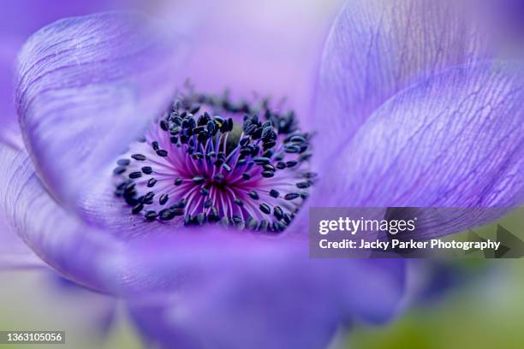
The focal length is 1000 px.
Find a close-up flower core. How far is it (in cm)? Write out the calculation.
Position in the image: (217, 165)
Edge pixels: (113, 170), (308, 162)
Apparent size = √((308 - 113)² + (170 - 162)²) = 195 px
True size ≈ 2.5 cm
Distance = focal length × true size / apparent size = 1000 × 2.5 / 195 = 12.8 cm
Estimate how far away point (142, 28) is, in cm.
12.6
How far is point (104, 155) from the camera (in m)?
0.115
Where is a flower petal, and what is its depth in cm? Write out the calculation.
Position in the image: (439, 146)
Edge pixels: (318, 196), (523, 112)
Apparent size = √((523 - 318)² + (196 - 112)²) = 222 px
True size ≈ 2.6 cm
Distance = focal length × true size / apparent size = 1000 × 2.6 / 222 = 11.7 cm
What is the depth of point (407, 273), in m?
0.128
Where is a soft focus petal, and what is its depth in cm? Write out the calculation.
Position in the image: (90, 94)
Edge pixels: (38, 173), (141, 17)
Apparent size = √((141 - 38)² + (173 - 17)²) = 187 px
True size ≈ 2.2 cm
Distance = focal length × true size / apparent size = 1000 × 2.2 / 187 = 11.8 cm
